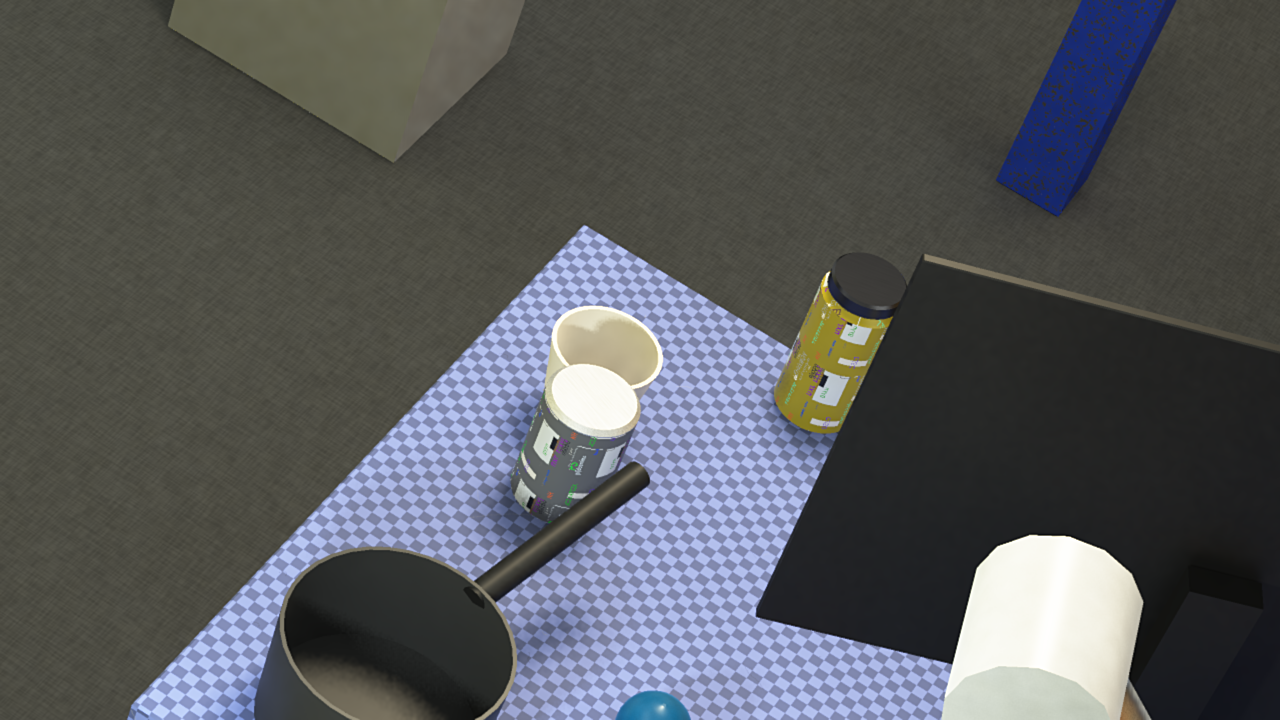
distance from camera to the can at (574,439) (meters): 2.94
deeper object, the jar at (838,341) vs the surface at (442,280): surface at (442,280)
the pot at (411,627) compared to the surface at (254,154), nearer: pot at (411,627)
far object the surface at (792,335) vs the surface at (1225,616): surface at (792,335)
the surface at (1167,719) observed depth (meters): 2.84
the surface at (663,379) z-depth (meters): 3.16
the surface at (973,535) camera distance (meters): 2.76
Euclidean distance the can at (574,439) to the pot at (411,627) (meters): 0.19
